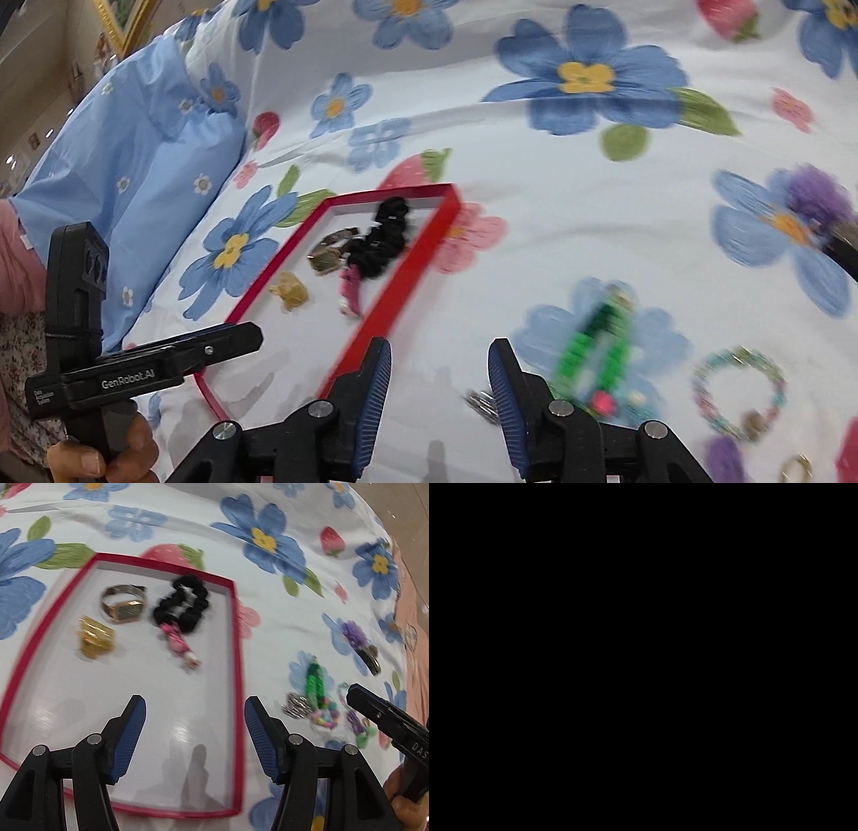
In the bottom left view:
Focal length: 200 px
Calculate the distance from the gold watch at <123, 605> to the gold clip at <95, 638>. (in millimeters) -> Straight line: 50 millimetres.
Which is closer: the gold watch at <123, 605>, point <306, 632>? -> That's the gold watch at <123, 605>.
Would you say the gold clip at <95, 638> lies more than 100 millimetres from where the camera is? Write 1 for yes and 0 for no. -> 1
Which of these two is further from the camera: the black scrunchie at <183, 605>, the pink charm at <180, 644>? -> Farther: the black scrunchie
Report the depth value at point <88, 656>. (in millimeters) -> About 178 millimetres.
Does the camera see point <183, 545> at a greater distance than the red-rimmed tray at <235, 642>? Write 1 for yes and 0 for no. -> 1
